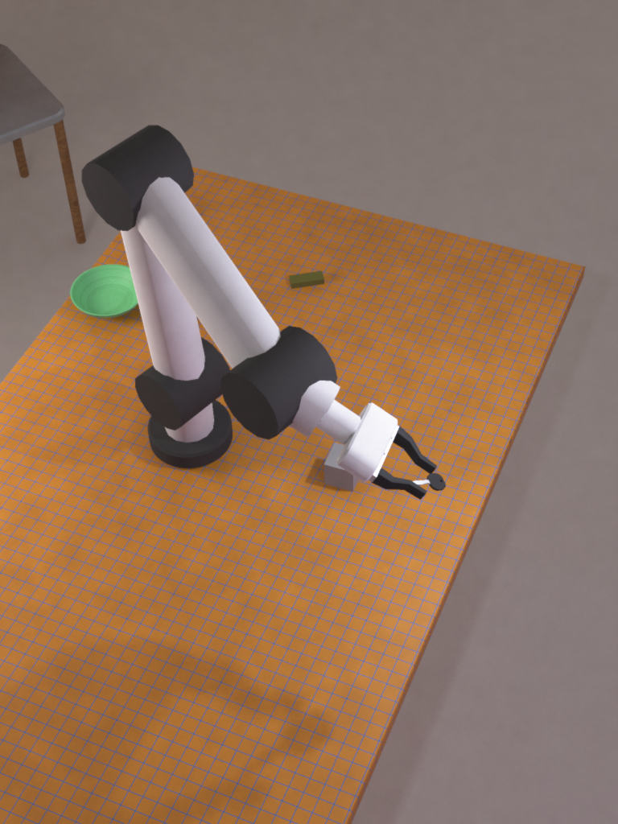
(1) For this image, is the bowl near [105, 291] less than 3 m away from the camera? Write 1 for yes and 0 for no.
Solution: 1
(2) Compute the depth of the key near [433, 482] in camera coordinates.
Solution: Roughly 1.79 m.
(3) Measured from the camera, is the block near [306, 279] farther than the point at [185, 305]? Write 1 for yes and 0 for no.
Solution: 1
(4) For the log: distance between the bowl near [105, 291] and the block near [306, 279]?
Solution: Just about 0.37 m.
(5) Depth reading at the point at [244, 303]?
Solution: It's about 1.76 m away.
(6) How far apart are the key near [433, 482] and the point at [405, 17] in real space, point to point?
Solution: About 3.28 m, straight-line.
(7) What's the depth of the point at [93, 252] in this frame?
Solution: Its depth is about 3.92 m.
